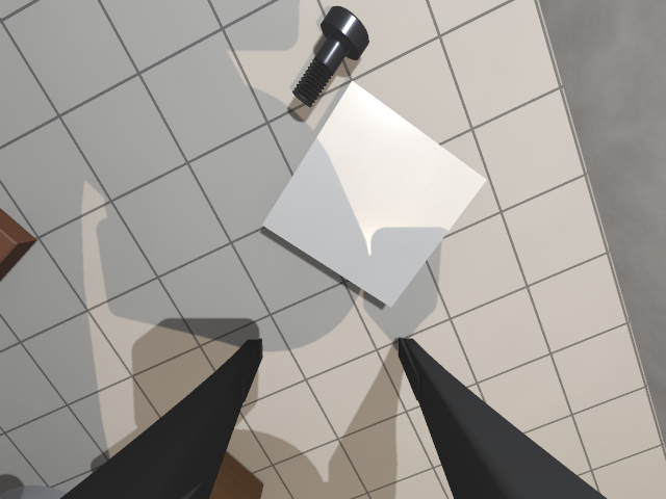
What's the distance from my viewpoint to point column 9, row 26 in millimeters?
130 mm.

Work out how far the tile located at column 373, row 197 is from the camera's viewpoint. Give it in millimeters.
136 mm.

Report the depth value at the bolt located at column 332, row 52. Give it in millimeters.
120 mm.

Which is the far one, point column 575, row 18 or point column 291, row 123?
Point column 575, row 18.

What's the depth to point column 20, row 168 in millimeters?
142 mm.

